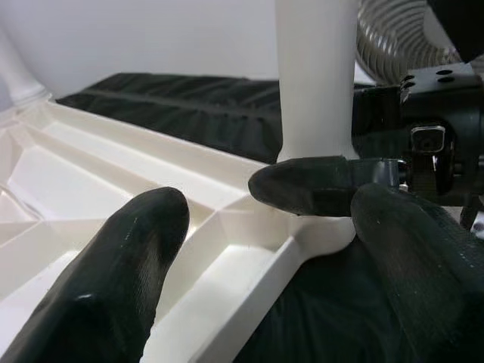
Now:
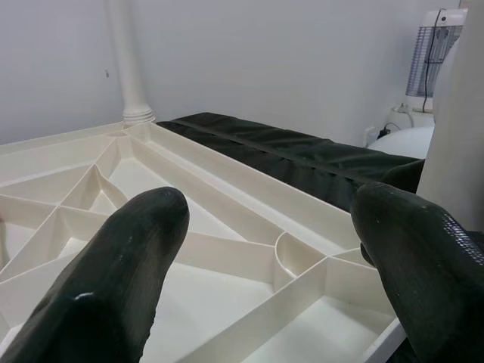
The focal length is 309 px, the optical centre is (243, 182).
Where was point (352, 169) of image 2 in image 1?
[264, 107]
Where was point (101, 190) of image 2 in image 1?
[3, 192]
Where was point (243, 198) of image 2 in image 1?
[153, 164]
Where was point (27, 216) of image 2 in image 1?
out of view
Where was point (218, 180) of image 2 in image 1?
[127, 151]
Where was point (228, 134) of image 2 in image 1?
[139, 95]
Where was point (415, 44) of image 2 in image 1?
out of view
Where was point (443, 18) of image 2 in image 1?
out of view
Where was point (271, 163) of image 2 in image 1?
[183, 119]
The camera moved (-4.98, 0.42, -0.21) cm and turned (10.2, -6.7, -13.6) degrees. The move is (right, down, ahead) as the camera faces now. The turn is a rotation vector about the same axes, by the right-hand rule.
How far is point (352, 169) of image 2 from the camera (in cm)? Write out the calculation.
Same point in image 1: (264, 107)
Lens distortion: small
With the camera's turn undone = (264, 107) rotated by (-10.2, 6.7, 13.6) degrees = (310, 173)
Parallax in x = 310 − 352 = -42 px
Pixels from centre = 310 − 243 = 67 px
Depth = (focal length × move right − pixels from centre × move ahead) / parallax = (309 × (-4.98) − 67 × (-0.21)) / (-42) = (-1538.82 − (-14.07)) / (-42) = -1524.75 / (-42) = 36.3 cm
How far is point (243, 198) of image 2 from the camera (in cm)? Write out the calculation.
Same point in image 1: (153, 164)
Lens distortion: small
With the camera's turn undone = (153, 164) rotated by (-10.2, 6.7, 13.6) degrees = (191, 203)
Parallax in x = 191 − 243 = -52 px
Pixels from centre = 191 − 243 = -52 px
Depth = (focal length × move right − pixels from centre × move ahead) / parallax = (309 × (-4.98) − (-52) × (-0.21)) / (-52) = (-1538.82 − 10.92) / (-52) = -1549.74 / (-52) = 29.8 cm
